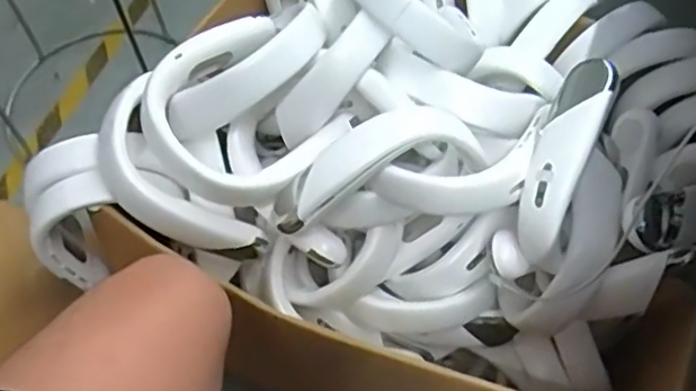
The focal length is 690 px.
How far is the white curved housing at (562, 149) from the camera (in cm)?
65.5
